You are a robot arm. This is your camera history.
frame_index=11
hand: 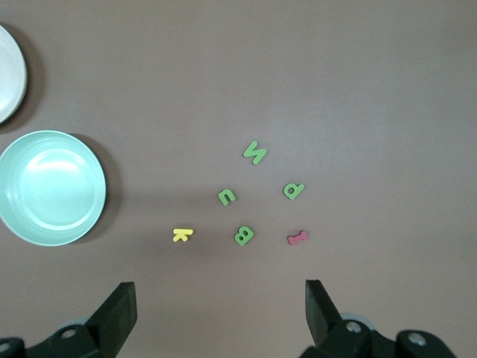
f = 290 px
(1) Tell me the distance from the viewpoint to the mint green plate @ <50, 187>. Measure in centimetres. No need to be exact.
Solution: 51 centimeters
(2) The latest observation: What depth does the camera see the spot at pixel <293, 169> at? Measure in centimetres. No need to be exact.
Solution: 49 centimeters
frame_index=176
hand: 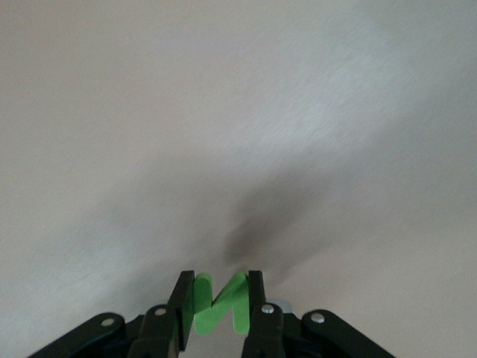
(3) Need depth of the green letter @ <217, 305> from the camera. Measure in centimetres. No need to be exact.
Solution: 15 centimeters
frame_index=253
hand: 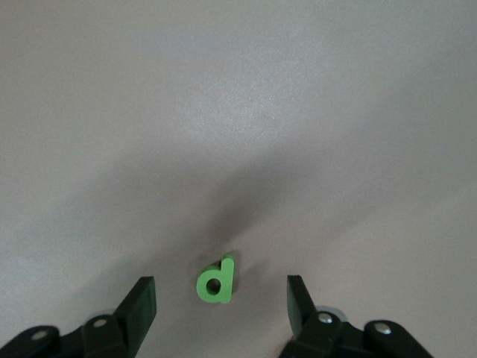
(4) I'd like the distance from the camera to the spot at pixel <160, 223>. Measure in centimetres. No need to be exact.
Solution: 20 centimeters
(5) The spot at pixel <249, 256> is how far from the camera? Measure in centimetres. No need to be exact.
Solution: 20 centimeters
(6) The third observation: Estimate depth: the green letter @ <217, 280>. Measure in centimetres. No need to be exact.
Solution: 20 centimeters
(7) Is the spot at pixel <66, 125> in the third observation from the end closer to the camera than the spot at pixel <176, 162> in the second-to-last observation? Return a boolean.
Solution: False
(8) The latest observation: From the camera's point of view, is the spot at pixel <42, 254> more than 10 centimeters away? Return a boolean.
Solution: True
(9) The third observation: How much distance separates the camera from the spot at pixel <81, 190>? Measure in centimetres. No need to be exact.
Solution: 19 centimeters
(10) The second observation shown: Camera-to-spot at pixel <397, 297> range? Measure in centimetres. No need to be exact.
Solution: 18 centimeters
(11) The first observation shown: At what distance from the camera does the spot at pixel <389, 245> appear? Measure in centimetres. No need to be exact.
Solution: 49 centimeters
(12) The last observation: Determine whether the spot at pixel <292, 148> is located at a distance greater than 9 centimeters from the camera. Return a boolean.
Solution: True
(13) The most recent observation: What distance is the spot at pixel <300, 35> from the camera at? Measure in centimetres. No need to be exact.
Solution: 19 centimeters
